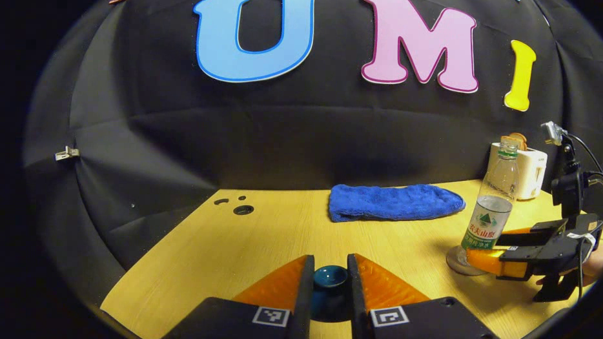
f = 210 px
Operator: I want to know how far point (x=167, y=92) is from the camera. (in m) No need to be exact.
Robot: 0.44 meters
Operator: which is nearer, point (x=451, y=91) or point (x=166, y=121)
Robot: point (x=451, y=91)
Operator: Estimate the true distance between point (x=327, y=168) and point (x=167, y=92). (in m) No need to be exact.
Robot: 0.51 meters
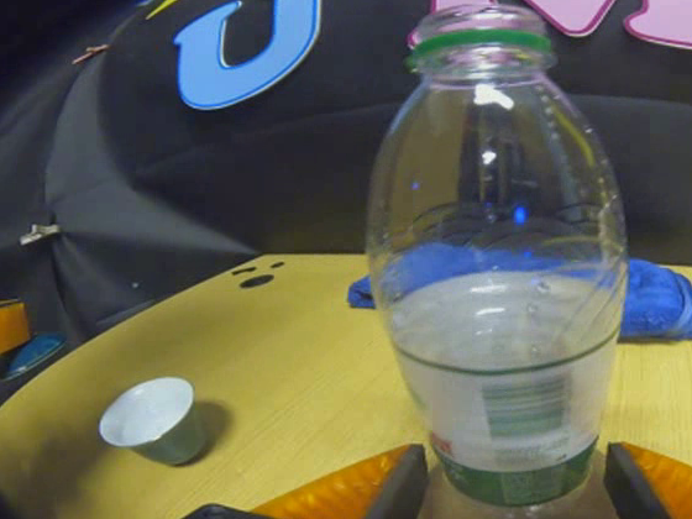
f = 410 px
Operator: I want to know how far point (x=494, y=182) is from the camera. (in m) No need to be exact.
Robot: 0.08 meters
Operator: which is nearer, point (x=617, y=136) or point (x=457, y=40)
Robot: point (x=457, y=40)
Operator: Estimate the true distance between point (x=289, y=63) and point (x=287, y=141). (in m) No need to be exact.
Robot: 0.13 meters
